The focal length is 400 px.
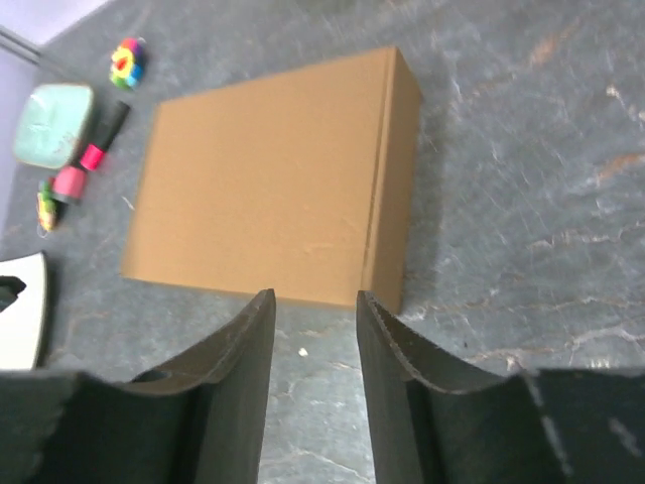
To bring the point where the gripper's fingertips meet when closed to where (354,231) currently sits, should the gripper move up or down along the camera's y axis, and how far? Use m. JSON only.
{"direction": "up", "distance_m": 0.028}

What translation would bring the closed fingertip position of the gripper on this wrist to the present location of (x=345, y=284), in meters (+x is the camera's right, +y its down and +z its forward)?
(0.018, 0.006, 0.104)

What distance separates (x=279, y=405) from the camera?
13.01 inches

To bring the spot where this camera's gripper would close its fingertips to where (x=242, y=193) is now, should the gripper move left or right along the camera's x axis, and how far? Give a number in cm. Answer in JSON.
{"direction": "left", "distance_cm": 6.0}

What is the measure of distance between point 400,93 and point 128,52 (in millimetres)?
453

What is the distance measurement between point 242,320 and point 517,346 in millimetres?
209

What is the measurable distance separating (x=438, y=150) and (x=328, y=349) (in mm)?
180

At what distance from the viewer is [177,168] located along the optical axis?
14.21 inches

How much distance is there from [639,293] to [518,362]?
0.078m

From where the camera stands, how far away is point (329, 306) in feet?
0.876

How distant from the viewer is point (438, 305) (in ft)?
0.923

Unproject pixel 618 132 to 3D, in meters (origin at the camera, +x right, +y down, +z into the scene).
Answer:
(0.188, -0.070, 0.247)

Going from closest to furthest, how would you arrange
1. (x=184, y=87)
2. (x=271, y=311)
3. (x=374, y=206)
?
(x=271, y=311) → (x=374, y=206) → (x=184, y=87)

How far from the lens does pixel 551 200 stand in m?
0.258

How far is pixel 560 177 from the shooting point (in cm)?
25.8

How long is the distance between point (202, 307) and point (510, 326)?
28.4cm

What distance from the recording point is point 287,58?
1.350 feet

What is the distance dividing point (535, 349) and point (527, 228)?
7.9 centimetres

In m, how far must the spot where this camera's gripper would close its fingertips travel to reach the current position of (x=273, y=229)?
0.148

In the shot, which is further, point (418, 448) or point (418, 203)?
point (418, 203)

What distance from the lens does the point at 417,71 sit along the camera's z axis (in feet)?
1.081

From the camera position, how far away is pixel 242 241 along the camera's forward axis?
30.3 cm

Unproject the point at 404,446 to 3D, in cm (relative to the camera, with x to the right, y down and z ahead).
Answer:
(1.4, 3.5, 6.7)

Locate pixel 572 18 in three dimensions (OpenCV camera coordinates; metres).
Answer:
(0.178, -0.158, 0.275)

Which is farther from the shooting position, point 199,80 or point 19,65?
point 19,65

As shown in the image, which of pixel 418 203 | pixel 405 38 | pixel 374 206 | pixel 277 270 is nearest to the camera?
pixel 374 206

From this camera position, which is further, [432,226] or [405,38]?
[405,38]
